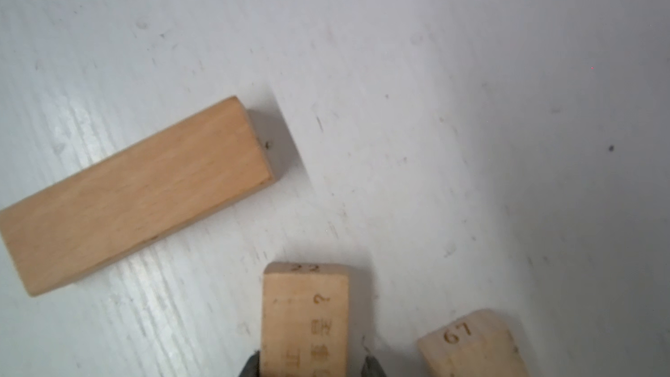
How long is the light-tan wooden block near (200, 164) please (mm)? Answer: 73 mm.
